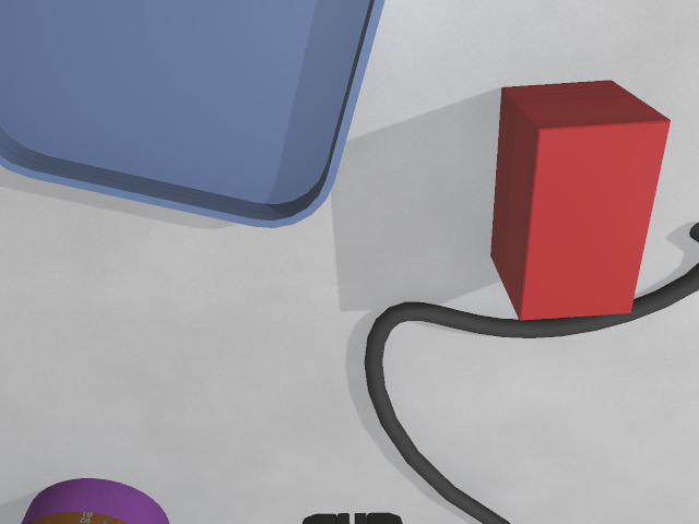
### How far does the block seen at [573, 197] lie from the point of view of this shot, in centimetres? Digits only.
14.9

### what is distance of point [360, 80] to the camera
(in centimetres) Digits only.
15.4

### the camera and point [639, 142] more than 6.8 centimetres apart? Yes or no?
Yes.

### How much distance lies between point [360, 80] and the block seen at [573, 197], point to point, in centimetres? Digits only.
5.8

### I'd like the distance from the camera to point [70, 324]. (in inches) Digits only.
8.0

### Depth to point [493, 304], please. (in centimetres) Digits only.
20.6

